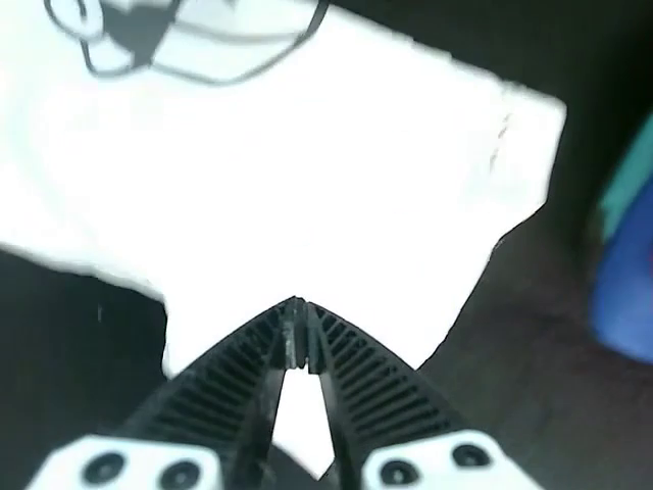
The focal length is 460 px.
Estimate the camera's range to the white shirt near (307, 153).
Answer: 0.222m, roughly.
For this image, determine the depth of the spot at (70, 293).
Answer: 0.238m from the camera.
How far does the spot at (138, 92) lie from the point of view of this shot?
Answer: Depth: 0.214m.
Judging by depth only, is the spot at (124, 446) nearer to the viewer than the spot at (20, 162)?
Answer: yes
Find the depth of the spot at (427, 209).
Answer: It's about 0.231m away.
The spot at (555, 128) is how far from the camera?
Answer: Its depth is about 0.222m.
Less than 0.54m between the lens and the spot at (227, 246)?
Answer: yes
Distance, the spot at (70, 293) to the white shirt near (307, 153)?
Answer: ~0.142m
